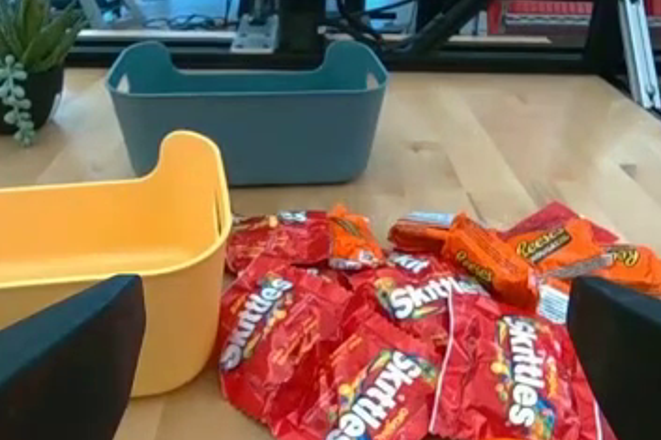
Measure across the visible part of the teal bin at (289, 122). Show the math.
Actual size ≈ 18.3 cm
Edge pixels: (117, 113), (379, 113)
Size in the image = 379 - 117 = 262 px
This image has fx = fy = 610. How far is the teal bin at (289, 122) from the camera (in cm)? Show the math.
Distance = focal length × actual size / size in the image = 610 × 18.3 / 262 = 42.6 cm
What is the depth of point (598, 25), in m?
0.71
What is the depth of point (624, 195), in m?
0.46
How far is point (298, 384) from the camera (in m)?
0.28
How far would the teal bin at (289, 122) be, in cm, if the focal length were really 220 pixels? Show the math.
Distance = focal length × actual size / size in the image = 220 × 18.3 / 262 = 15.4 cm
